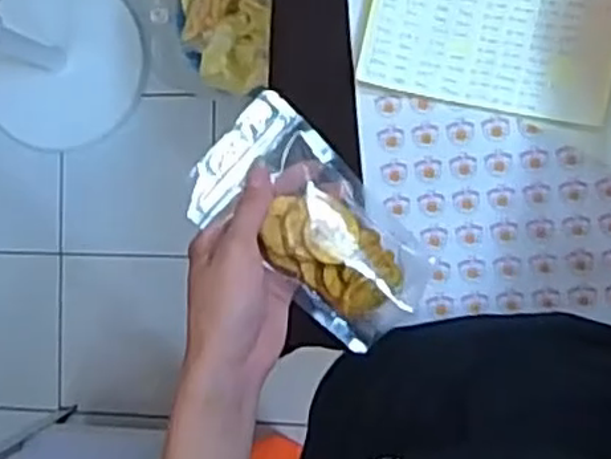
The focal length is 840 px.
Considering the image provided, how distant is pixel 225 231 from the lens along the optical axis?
0.531m

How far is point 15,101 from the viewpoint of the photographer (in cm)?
159.7

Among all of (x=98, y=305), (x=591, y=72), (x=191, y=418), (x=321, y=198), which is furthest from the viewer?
(x=98, y=305)

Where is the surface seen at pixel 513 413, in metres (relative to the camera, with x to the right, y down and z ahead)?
(0.124, 0.109, 0.499)

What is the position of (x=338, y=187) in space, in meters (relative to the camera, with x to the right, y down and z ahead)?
(0.022, -0.028, 0.560)

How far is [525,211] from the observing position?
720mm

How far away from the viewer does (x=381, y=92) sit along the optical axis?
0.731 meters

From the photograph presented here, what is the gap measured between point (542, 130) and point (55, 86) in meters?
1.101

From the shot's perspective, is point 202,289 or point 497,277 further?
point 497,277

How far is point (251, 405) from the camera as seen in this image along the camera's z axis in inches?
20.54

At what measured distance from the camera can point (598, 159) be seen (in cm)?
70.9

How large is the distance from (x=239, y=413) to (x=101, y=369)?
1.169 meters

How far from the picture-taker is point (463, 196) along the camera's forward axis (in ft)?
2.390

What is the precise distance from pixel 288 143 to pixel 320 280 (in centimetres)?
9.3

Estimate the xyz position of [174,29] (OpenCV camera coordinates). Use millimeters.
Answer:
(-197, -300, 1251)

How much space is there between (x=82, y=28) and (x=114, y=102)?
145 mm

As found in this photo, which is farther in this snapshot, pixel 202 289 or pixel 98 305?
pixel 98 305

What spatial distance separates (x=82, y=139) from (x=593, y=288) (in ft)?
3.648

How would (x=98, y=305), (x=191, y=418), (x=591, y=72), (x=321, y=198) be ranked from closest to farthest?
(x=191, y=418) → (x=321, y=198) → (x=591, y=72) → (x=98, y=305)

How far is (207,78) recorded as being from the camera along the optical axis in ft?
4.051

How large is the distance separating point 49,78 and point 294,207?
1149 millimetres

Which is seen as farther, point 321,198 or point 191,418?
point 321,198

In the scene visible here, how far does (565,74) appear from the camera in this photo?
0.696 meters
